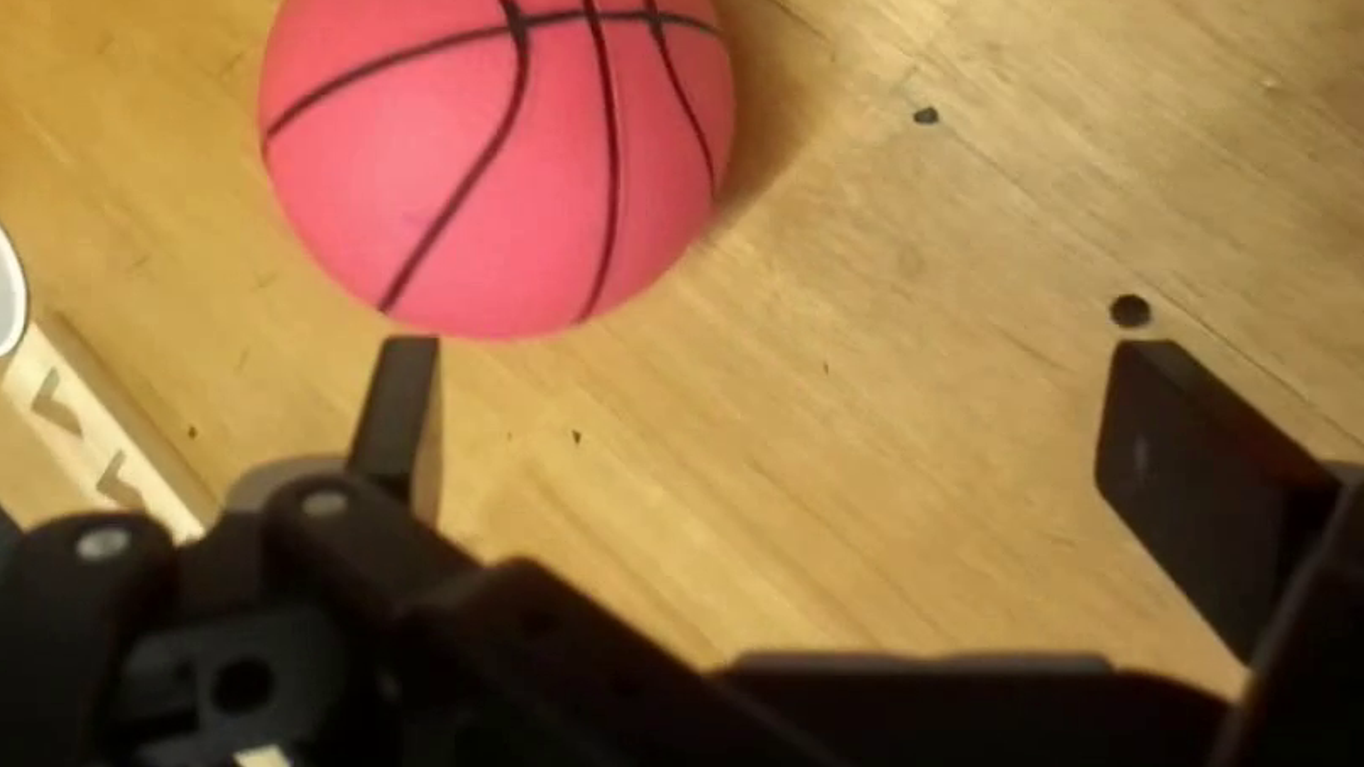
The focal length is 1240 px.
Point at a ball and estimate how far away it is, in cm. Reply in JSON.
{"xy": [496, 70], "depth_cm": 25.6}
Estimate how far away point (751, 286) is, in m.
0.364
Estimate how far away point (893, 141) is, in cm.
32.8
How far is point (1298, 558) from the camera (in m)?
0.123
